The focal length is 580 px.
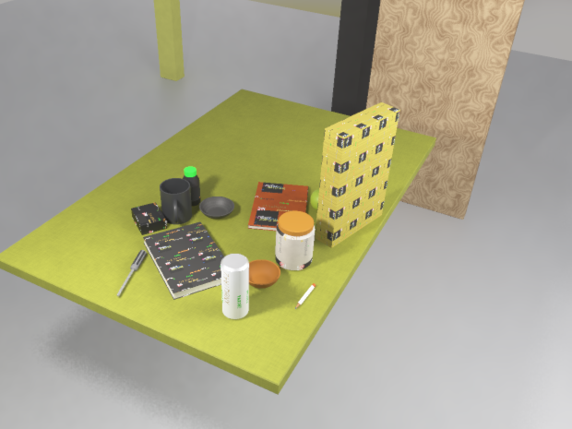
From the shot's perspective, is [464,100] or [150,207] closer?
[150,207]

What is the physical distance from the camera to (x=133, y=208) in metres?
1.397

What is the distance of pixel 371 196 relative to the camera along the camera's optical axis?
138.6cm

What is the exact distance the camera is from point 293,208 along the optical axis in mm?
1464

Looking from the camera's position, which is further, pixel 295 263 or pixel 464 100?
pixel 464 100

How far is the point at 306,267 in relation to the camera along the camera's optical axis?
1.284 metres

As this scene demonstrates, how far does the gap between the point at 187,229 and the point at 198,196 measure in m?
0.134

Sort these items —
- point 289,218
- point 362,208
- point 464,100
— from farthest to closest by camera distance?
point 464,100 > point 362,208 > point 289,218

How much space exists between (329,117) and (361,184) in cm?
64.5

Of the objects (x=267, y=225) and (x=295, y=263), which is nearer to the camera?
(x=295, y=263)

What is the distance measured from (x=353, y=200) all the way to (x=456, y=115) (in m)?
1.547

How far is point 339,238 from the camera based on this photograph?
1.362 metres

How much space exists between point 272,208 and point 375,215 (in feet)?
0.855

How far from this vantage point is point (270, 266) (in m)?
1.262

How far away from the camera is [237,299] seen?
1.119 m

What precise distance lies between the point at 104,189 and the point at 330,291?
677 mm

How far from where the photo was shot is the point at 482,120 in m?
2.630

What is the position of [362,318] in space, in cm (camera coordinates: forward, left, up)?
(234.8, -31.0, -42.5)

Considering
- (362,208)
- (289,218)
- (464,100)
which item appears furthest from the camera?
(464,100)

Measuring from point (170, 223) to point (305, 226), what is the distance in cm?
36.7

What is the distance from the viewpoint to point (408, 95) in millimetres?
2733

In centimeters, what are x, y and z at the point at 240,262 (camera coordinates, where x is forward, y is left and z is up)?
(109.3, 8.7, -9.1)

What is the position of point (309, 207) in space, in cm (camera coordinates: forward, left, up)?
(148.8, -6.1, 1.9)
